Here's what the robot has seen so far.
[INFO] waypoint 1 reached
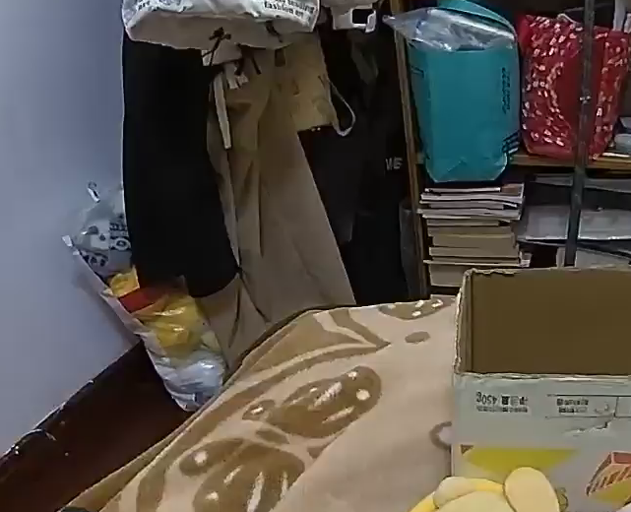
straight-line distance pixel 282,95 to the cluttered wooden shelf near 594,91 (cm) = 54.9
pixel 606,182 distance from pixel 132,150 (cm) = 86.5
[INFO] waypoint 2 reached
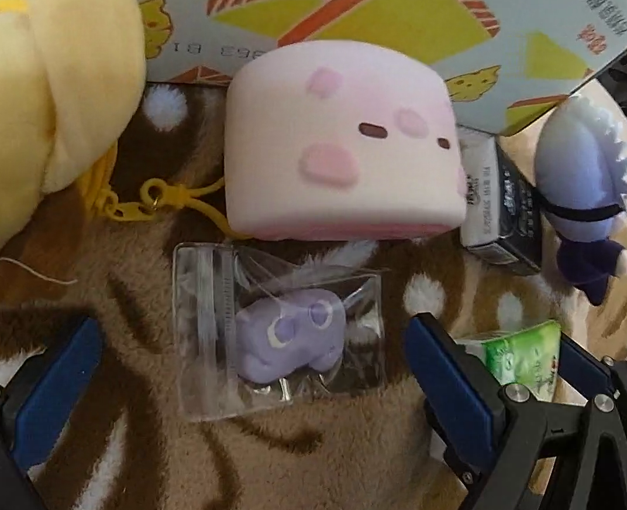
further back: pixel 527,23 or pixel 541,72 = pixel 541,72
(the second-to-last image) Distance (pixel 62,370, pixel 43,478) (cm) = 22.6
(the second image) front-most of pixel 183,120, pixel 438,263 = pixel 183,120
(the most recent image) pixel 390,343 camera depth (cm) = 13.8
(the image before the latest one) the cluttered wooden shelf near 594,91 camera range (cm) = 92.6
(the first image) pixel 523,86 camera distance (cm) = 99.6
